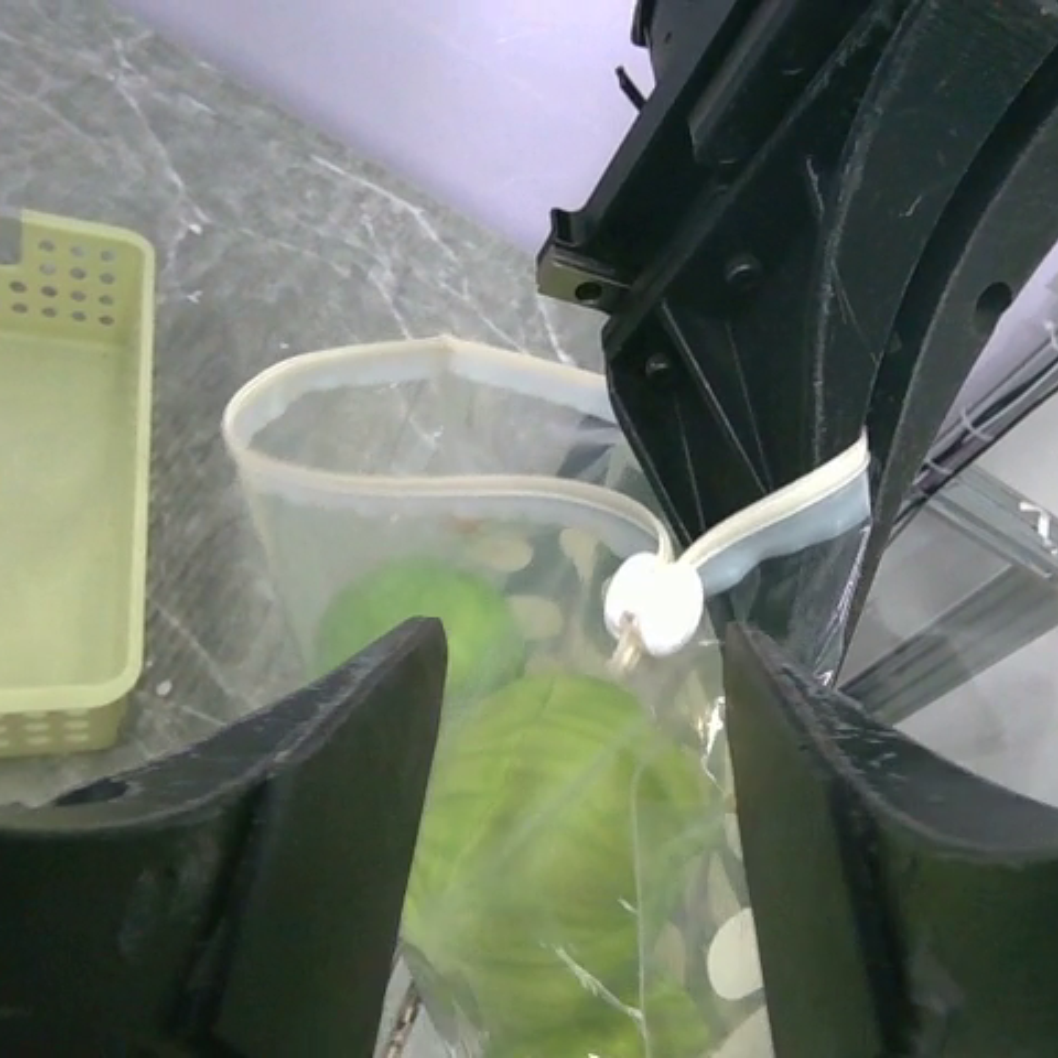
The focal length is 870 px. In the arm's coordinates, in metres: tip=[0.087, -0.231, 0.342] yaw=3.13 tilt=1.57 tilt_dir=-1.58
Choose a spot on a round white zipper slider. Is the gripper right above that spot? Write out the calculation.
Round white zipper slider: pixel (653, 600)
Going straight down, the gripper lands at: (624, 643)
Offset right in the image ≈ -0.005 m (as if seen from straight overhead; perspective puts the point's pixel right of the landing spot)
Offset up in the image ≈ -0.004 m
Image right, in the arm's axes = (cos(yaw), sin(yaw)) = (cos(3.13), sin(3.13)) = (-1.000, 0.012)
Image up, in the arm's axes = (-sin(yaw), cos(yaw)) = (-0.012, -1.000)
Move = offset right × image right + offset up × image up = -0.005 × (-1.000, 0.012) + (-0.004) × (-0.012, -1.000) = (0.005, 0.004) m
Target = tip + move = (0.087, -0.231) + (0.005, 0.004) = (0.092, -0.227) m
Length of the move = √(0.005² + 0.004²) = 0.006 m
Lined up (within 0.02 m)? 0.006 < 0.02, so yes
